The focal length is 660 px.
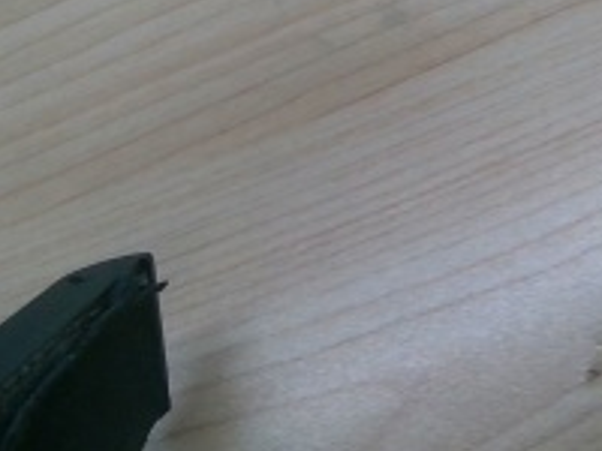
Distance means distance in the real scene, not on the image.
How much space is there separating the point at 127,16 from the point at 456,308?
93mm

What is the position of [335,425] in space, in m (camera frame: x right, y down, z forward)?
(0.006, 0.032, 0.105)

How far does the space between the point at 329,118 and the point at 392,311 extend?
4.1 centimetres

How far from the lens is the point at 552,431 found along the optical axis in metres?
0.10

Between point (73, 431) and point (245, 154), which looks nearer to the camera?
point (73, 431)

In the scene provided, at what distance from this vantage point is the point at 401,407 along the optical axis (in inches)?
4.11

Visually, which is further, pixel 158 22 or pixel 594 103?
pixel 158 22

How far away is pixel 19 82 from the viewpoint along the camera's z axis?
0.14 meters

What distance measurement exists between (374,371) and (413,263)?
2.0 centimetres

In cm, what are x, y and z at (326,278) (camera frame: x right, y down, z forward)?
(0.5, 0.9, 11.5)

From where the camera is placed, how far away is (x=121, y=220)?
12.6 cm

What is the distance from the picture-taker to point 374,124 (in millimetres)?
127

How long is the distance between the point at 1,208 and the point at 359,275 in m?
0.07

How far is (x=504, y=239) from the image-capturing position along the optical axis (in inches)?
4.46

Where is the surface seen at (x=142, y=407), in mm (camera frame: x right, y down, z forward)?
(-20, 23, 86)

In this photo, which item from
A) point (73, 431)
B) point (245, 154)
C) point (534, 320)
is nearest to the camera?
point (73, 431)

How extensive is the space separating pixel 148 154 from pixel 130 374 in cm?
5.8

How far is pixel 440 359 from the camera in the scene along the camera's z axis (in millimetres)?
107

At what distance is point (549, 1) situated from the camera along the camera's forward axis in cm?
13.3

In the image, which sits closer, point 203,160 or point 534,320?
point 534,320

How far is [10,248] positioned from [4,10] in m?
0.06

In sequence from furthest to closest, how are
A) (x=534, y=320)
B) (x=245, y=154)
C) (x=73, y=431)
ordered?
(x=245, y=154) → (x=534, y=320) → (x=73, y=431)

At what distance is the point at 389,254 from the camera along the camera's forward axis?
0.379ft
